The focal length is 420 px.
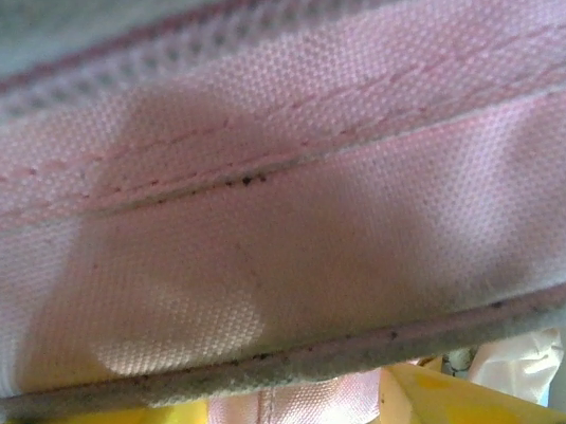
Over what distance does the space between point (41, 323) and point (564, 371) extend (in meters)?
0.750

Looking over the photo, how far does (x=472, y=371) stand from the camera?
33.1 centimetres

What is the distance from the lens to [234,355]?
0.199 feet

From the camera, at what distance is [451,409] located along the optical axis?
66 mm

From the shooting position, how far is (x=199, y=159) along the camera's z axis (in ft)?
0.178

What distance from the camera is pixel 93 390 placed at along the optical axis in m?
0.061

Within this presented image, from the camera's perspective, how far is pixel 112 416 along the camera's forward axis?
0.212ft

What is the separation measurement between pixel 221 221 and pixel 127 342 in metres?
0.023

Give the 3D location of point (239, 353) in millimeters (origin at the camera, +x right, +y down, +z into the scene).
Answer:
(-6, 21, 61)

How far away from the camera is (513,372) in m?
0.351

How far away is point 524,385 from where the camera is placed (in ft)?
1.188

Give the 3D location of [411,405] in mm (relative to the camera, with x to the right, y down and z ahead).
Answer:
(22, 33, 69)

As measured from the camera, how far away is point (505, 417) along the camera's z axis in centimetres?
6.3

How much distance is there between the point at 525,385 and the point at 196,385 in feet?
1.316

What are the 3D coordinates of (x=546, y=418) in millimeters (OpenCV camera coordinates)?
(41, 32, 62)
